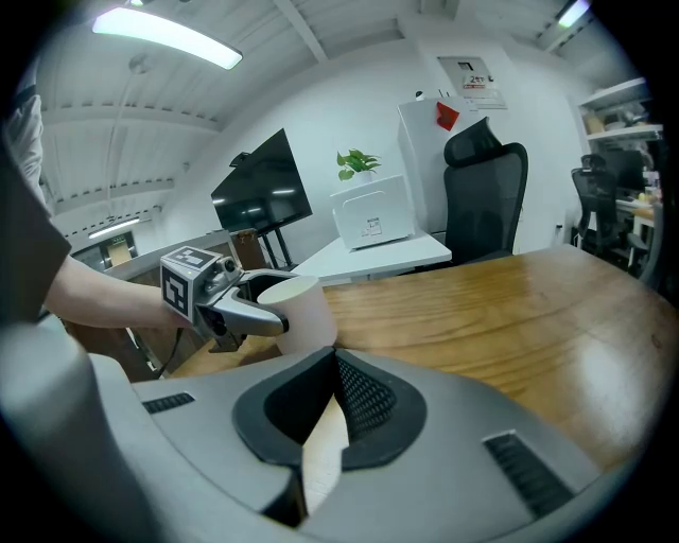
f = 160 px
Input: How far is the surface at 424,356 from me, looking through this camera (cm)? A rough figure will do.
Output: 17 cm.
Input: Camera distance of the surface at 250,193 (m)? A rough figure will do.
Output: 1.26 m.
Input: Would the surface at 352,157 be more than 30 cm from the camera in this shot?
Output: Yes.
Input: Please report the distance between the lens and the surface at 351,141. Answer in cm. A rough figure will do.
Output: 130 cm.
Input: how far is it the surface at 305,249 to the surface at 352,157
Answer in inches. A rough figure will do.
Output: 52 in.
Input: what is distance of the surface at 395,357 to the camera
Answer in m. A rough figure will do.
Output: 0.19 m.
